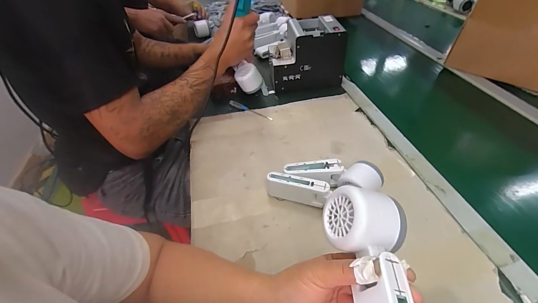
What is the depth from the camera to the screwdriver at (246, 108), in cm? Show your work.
Edges: (229, 101), (271, 120)
Physical size across the line of sight ~ 11.4 cm
Apparent size = sqrt((271 - 229)**2 + (120 - 101)**2) = 46 px
Focal length ~ 270 px
Depth = focal length * physical size / apparent size = 270 * 11.4 / 46 = 66.9 cm
